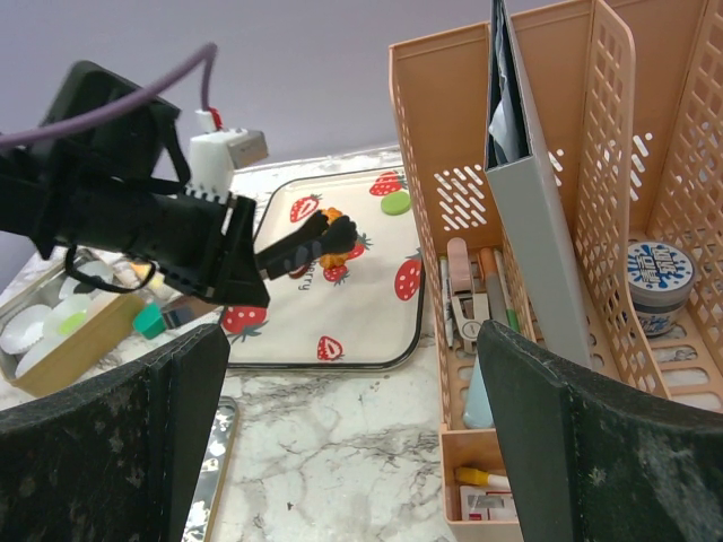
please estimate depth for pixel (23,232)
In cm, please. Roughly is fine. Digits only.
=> 28
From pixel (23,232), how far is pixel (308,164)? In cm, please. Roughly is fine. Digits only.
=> 56
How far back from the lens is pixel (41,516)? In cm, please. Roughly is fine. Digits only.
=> 7
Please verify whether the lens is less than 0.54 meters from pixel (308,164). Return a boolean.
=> false
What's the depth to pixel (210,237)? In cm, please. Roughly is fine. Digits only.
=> 38
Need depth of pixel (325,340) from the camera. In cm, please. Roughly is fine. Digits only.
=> 53
